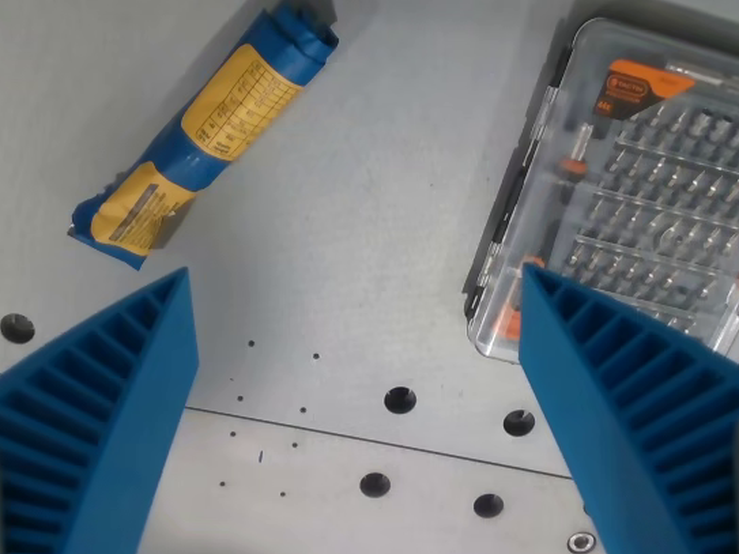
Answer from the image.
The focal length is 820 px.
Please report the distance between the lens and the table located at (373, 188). About 41.5cm.
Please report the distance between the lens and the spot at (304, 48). About 35.0cm.
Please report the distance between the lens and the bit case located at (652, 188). About 40.2cm.
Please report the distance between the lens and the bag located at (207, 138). About 36.5cm.
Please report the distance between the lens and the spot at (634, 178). About 40.0cm.
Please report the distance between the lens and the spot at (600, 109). About 38.4cm.
